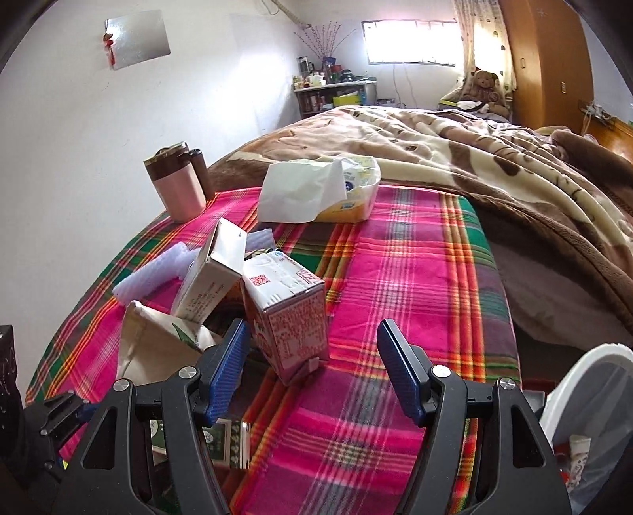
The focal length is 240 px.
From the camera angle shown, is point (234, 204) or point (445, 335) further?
point (234, 204)

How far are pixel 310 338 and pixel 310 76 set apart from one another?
2.56 m

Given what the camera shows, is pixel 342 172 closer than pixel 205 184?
Yes

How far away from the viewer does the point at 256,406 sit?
14.6 cm

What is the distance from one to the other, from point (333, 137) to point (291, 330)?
816 mm

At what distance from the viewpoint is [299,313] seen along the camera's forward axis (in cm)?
12.4

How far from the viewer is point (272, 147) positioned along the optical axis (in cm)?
68.7

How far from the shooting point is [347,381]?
0.15 m

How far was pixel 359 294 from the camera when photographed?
0.670ft

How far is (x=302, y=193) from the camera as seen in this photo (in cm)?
27.6

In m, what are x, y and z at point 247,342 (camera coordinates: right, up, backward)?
(-0.030, -0.038, -0.111)

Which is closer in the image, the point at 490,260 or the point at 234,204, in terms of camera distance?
the point at 490,260

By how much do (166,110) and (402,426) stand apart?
1.56m

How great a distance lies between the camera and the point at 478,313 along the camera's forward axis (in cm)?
16.1

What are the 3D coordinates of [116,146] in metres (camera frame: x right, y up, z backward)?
(-0.960, 0.577, -0.813)

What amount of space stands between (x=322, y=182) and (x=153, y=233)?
1.063ft

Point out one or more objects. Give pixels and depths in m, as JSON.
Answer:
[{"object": "bed", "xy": [495, 159], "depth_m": 0.444}]

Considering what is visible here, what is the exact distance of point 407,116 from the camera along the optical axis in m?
0.95
